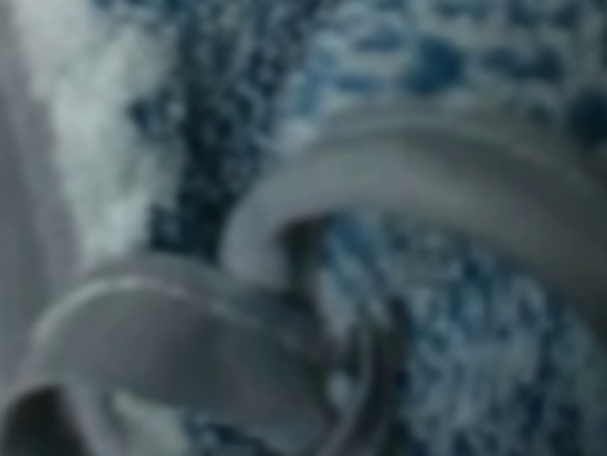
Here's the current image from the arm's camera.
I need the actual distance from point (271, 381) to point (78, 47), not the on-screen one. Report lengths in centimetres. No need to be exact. 2
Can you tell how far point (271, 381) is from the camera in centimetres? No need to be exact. 8
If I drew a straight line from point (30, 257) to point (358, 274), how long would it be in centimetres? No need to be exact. 2
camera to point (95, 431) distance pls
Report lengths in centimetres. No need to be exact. 8
